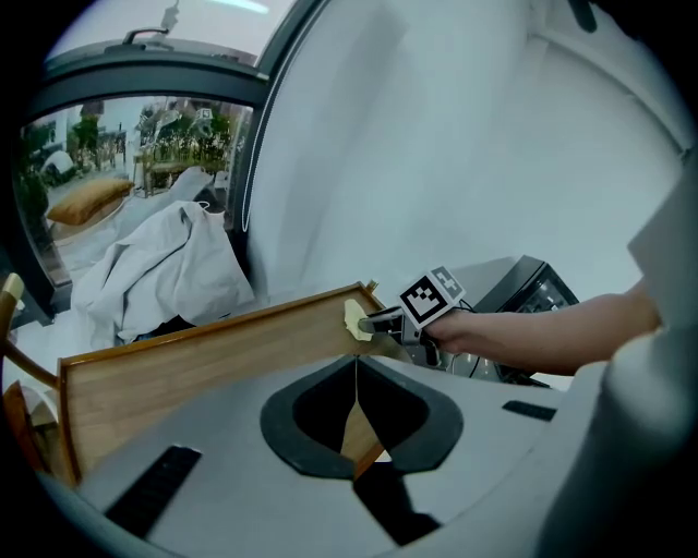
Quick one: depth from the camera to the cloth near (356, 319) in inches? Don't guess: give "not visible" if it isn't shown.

13.6 inches

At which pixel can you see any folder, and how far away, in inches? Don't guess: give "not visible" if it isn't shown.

not visible

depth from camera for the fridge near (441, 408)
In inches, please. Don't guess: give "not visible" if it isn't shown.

not visible

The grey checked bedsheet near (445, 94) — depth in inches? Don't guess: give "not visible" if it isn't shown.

not visible

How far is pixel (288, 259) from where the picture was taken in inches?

17.7 inches

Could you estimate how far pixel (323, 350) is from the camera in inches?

10.8 inches

